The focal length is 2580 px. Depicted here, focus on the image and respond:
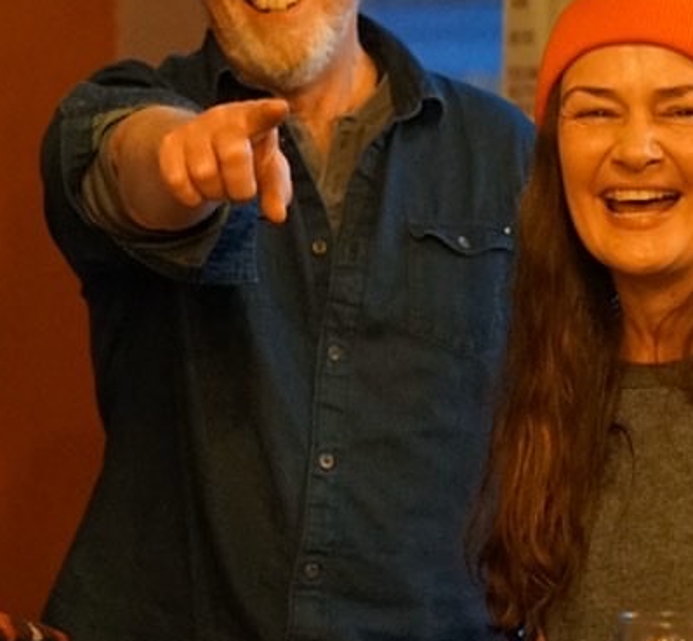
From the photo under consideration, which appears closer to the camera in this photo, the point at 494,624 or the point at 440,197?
the point at 494,624

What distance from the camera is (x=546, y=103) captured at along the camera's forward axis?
240 centimetres

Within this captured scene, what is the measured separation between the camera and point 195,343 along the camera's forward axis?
2.91m

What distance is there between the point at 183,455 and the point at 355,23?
54 centimetres

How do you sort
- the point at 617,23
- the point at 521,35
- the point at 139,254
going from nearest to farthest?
the point at 617,23
the point at 139,254
the point at 521,35

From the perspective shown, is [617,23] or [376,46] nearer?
[617,23]

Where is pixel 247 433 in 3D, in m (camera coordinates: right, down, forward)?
(-0.11, 0.13, 2.91)

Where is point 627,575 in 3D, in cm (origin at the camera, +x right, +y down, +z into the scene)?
(25, 23, 229)

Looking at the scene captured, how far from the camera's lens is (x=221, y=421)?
115 inches

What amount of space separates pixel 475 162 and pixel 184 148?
68 centimetres

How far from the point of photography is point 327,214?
2.96 m

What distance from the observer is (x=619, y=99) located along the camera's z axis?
7.48 feet

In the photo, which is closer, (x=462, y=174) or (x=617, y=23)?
(x=617, y=23)

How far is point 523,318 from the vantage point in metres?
2.45

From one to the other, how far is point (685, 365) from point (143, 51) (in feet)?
6.31

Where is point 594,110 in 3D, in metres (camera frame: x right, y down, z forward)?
(0.22, -0.19, 2.30)

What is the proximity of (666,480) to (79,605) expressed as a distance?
944 millimetres

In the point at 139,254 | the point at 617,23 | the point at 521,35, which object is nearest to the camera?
the point at 617,23

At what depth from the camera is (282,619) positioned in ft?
9.44

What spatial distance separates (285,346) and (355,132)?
277mm

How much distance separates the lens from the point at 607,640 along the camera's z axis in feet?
7.49

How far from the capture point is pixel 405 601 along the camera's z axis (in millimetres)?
2894

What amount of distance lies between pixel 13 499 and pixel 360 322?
145cm
